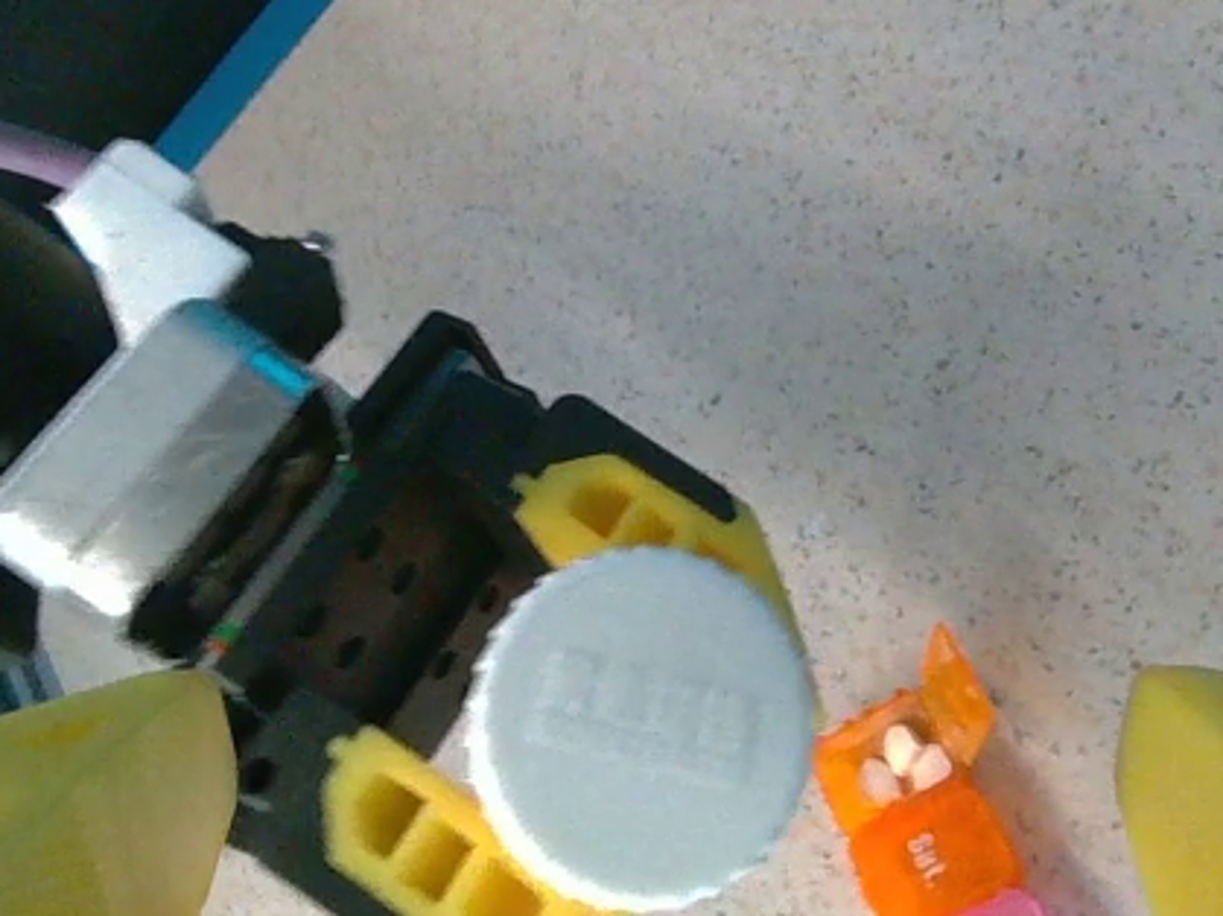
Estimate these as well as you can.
Operator: How wide does the cap near <640, 701> measure? A rough figure will do. Say it as you would aloud.
Robot: four centimetres
Operator: So how far away from us is the cap near <640, 701> in this picture? A rough figure will do. Say it as you would aloud.
Robot: thirteen centimetres
